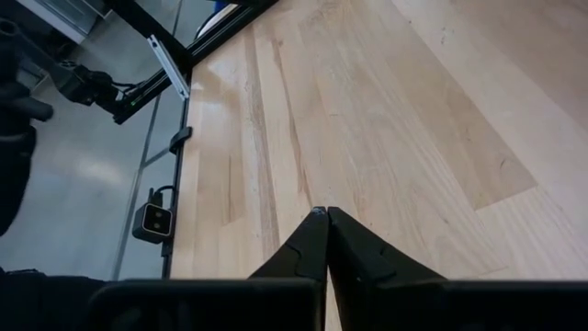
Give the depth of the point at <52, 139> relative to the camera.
about 4.51 meters
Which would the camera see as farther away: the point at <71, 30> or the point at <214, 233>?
the point at <71, 30>
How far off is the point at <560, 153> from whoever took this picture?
about 0.22 meters
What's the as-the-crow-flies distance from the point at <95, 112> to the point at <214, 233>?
about 4.52 meters
